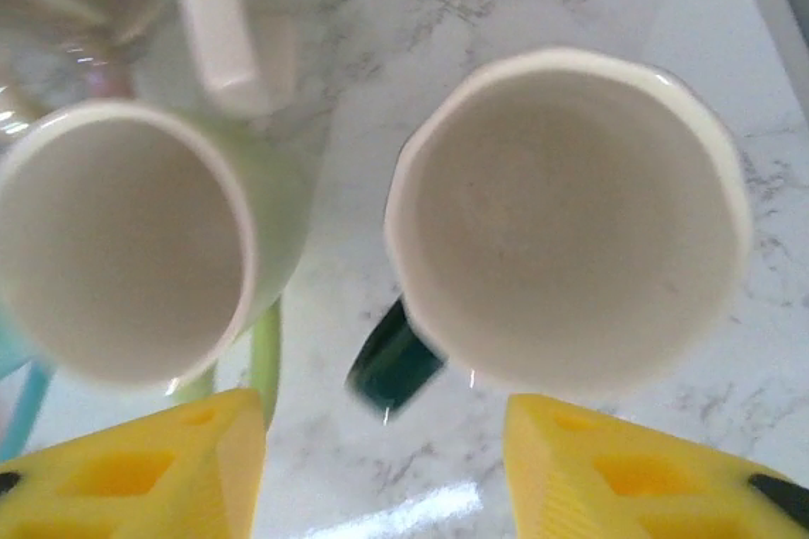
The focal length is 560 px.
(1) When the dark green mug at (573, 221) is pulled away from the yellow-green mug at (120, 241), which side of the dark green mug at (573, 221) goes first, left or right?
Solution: right
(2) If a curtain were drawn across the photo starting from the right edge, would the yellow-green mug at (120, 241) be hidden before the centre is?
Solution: no
